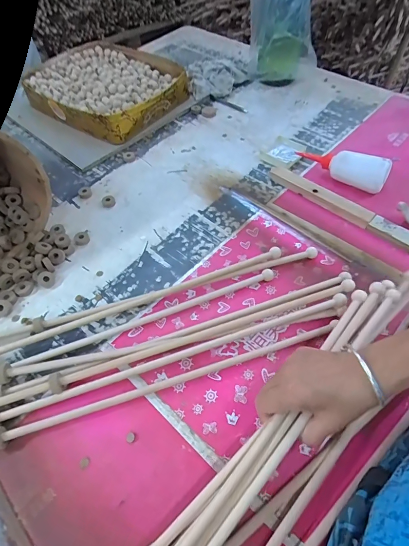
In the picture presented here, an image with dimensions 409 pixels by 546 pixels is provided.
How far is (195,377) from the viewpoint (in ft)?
1.430

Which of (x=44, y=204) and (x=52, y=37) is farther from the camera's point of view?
(x=52, y=37)

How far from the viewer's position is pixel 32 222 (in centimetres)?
57.6

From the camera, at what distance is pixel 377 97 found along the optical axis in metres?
0.802

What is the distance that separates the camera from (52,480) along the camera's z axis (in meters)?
0.375

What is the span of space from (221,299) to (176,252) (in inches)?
4.80

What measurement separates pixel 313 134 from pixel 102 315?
60.4 centimetres

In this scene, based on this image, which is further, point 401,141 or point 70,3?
point 70,3

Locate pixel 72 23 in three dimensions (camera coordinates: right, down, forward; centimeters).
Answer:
(-85.5, -161.3, 214.6)

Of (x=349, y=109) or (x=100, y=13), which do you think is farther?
(x=100, y=13)

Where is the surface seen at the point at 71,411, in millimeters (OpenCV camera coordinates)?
(-165, 172, 413)

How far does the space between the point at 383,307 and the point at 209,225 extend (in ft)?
1.020

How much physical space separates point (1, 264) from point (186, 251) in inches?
11.88

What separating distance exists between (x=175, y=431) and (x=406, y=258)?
0.440m

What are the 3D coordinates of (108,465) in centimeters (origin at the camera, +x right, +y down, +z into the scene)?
(-11.0, 22.1, 38.1)

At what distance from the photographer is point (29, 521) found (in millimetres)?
353

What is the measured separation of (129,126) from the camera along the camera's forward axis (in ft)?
2.397

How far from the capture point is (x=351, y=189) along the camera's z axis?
622 mm

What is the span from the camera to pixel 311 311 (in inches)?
18.24

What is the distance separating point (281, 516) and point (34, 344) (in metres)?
0.377

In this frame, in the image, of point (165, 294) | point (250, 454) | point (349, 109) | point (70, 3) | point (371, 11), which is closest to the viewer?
point (250, 454)

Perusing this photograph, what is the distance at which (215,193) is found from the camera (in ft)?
2.137

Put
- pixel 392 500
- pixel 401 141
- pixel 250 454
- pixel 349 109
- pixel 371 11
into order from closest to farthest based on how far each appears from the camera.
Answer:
pixel 392 500 → pixel 250 454 → pixel 401 141 → pixel 349 109 → pixel 371 11
